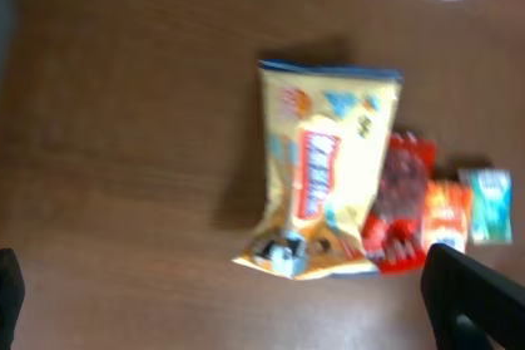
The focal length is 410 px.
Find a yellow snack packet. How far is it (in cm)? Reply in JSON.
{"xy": [328, 104], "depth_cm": 40.5}
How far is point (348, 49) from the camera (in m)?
0.450
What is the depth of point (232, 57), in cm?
43.3
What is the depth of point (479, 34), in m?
0.471
